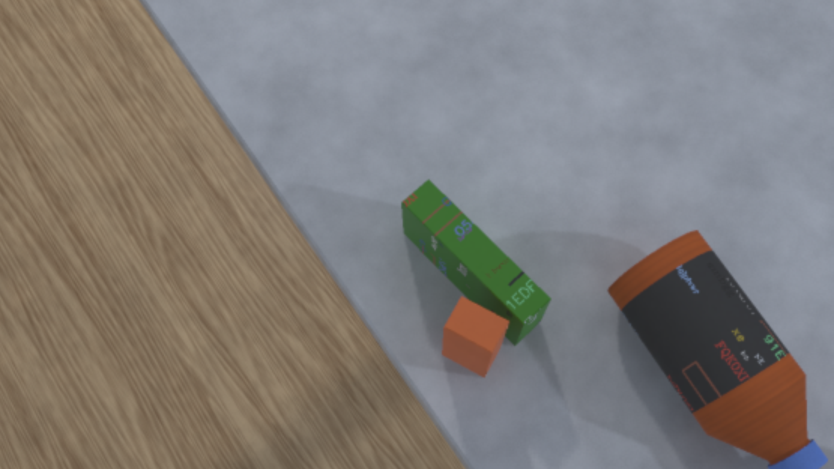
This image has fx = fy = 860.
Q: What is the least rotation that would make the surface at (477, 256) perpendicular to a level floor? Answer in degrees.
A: 90
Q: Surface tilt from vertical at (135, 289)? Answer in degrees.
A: 90
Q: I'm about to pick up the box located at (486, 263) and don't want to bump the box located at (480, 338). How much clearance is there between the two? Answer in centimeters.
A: 0.8
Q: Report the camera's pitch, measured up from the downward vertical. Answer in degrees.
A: 20
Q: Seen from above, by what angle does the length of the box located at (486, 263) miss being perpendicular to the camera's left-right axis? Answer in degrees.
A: 41
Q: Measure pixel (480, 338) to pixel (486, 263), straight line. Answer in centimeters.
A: 5.2
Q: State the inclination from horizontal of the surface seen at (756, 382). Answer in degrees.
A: 9
